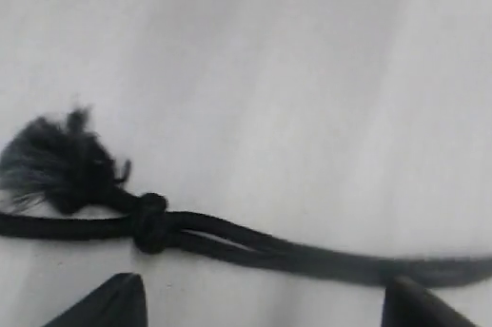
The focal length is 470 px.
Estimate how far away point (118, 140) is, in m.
0.18
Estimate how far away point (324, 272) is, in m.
0.20
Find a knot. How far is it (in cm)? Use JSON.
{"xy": [152, 233], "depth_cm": 17.4}
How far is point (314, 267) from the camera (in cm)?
20.3
